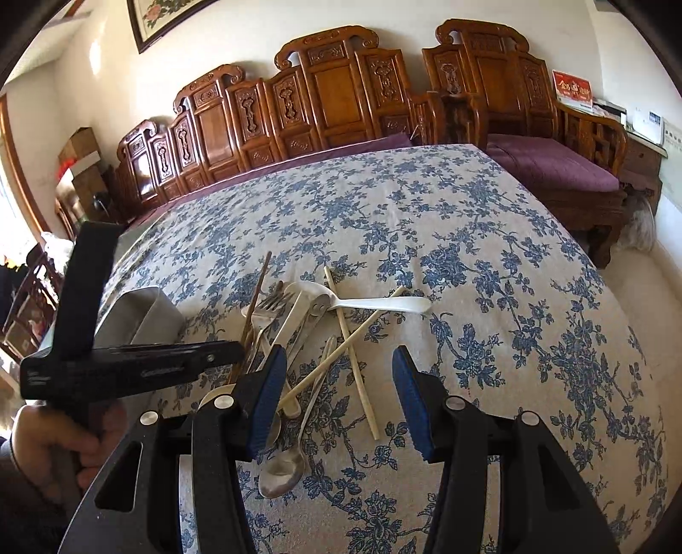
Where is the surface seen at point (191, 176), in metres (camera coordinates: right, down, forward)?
(-0.912, -0.685, 1.330)

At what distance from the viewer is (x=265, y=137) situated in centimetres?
116.8

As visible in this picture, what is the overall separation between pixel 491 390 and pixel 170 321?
336mm

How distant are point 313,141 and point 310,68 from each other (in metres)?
0.40

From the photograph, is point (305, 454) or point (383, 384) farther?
point (383, 384)

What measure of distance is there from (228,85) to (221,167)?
49.2 cm

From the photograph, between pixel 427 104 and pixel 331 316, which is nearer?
pixel 331 316

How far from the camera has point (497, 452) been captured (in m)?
0.06

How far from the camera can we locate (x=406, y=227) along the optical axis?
32.5 centimetres

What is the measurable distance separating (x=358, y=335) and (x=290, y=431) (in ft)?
0.32

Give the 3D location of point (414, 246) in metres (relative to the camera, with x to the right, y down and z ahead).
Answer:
(0.086, -0.048, 0.294)

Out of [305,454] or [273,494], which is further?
[305,454]

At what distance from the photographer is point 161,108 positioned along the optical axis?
3.602ft

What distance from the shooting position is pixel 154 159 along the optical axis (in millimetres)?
1291

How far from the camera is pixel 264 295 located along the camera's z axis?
11.61 inches

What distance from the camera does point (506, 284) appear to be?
221 millimetres

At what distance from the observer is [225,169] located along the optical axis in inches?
50.71

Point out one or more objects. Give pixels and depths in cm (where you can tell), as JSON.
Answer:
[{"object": "grey tray", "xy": [145, 315]}, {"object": "metal spoon", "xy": [284, 473]}, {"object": "white plastic spoon", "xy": [371, 304], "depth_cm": 22.4}]
